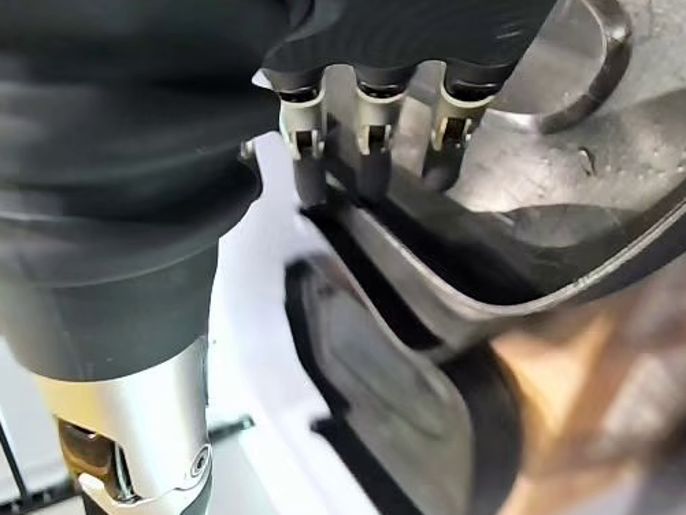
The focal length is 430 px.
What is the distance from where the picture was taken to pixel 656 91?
0.15m

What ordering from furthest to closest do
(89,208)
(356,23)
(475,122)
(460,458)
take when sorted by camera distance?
(460,458)
(475,122)
(356,23)
(89,208)

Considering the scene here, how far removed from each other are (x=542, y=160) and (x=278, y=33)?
0.507 feet

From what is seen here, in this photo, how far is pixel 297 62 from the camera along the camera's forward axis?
8.1cm

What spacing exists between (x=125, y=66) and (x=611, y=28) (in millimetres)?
181

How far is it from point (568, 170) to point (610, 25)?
0.176ft

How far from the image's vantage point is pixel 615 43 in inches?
6.35

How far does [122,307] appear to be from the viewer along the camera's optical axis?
0.06 m

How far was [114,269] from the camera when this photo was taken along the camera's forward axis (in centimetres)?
5.5

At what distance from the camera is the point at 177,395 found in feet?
0.26

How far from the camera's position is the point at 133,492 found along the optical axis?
0.282 ft

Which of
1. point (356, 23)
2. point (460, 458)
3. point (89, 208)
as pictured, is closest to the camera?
point (89, 208)

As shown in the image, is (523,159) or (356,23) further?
(523,159)

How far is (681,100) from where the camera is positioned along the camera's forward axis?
149 mm

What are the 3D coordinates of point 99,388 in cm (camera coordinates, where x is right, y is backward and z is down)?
(-3.9, -7.0, 2.1)

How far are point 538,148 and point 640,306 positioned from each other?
0.07m

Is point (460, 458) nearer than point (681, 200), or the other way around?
point (681, 200)

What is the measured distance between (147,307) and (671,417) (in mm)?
204

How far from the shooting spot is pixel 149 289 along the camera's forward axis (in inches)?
2.44

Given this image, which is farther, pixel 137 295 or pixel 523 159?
pixel 523 159

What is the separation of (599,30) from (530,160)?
0.05 m

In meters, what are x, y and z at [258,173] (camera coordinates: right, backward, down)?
(-0.015, -0.075, -0.014)

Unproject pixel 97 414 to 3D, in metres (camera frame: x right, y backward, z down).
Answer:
(-0.041, -0.074, 0.027)
